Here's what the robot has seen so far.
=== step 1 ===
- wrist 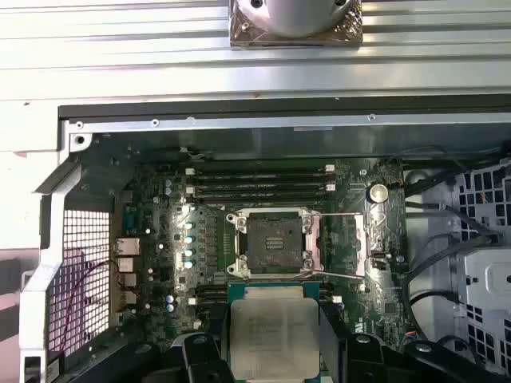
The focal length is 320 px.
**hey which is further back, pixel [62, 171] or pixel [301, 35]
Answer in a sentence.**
Of pixel [62, 171] and pixel [301, 35], the one sitting further away is pixel [301, 35].

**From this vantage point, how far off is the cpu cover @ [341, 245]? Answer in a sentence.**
The distance from the camera to the cpu cover @ [341, 245] is 34.1 centimetres.

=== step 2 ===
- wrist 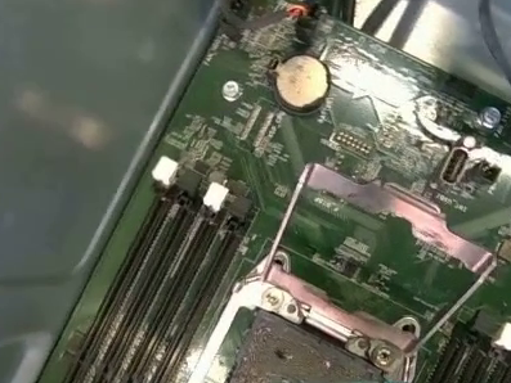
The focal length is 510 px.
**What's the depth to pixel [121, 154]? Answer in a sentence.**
The camera is separated from pixel [121, 154] by 18.9 centimetres.

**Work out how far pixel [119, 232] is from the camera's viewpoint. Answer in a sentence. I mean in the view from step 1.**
The camera depth at pixel [119, 232] is 32.6 centimetres.

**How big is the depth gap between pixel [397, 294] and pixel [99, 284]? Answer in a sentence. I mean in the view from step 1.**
Depth-wise, pixel [397, 294] exceeds pixel [99, 284] by 4.6 centimetres.

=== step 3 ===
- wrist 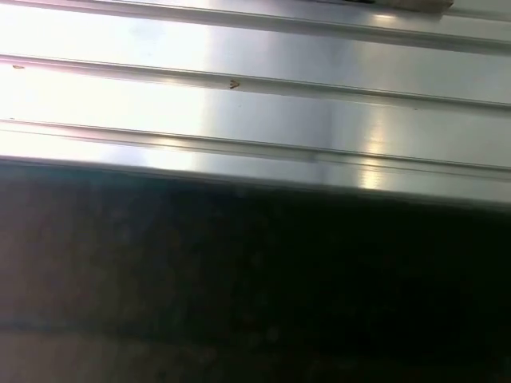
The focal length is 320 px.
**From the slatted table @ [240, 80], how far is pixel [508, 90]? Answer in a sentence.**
The straight-line distance between the slatted table @ [240, 80] and pixel [508, 90] is 17.2 centimetres.

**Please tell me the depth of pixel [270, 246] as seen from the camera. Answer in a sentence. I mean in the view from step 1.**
The distance from the camera to pixel [270, 246] is 33.9 centimetres.

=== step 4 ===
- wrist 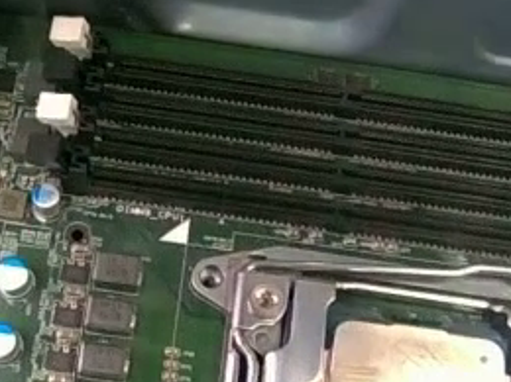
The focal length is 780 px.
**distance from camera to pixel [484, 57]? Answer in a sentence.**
From where the picture was taken, pixel [484, 57] is about 20.6 centimetres away.

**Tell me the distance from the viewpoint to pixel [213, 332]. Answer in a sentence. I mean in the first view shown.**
Pixel [213, 332] appears at a camera distance of 12.4 centimetres.

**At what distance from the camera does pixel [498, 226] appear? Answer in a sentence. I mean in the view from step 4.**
The camera sees pixel [498, 226] at a depth of 19.6 centimetres.

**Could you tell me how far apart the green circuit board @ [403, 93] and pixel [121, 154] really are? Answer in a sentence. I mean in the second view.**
The actual distance between the green circuit board @ [403, 93] and pixel [121, 154] is close to 10.8 centimetres.

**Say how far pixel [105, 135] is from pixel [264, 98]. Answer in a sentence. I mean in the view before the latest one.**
Pixel [105, 135] and pixel [264, 98] sit about 10.2 centimetres from each other.

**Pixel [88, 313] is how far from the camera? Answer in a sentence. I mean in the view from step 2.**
The distance between the camera and pixel [88, 313] comes out to 20.0 centimetres.

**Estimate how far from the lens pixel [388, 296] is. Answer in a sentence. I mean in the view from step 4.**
The camera is separated from pixel [388, 296] by 18.4 centimetres.

